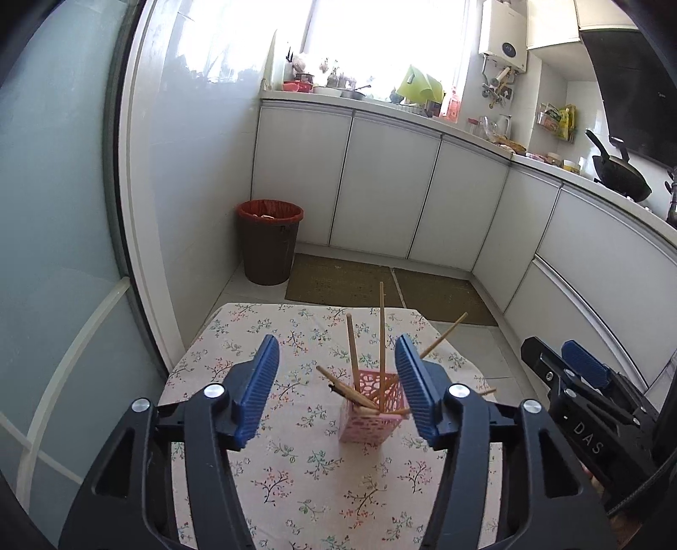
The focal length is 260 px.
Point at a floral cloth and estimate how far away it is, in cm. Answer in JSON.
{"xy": [309, 489], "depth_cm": 25.6}
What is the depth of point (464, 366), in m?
0.496
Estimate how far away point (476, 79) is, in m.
1.174
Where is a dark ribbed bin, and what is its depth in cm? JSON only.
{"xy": [266, 239], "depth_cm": 93.4}
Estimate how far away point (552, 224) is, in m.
0.741
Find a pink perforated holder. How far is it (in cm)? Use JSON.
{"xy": [356, 428], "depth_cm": 29.8}
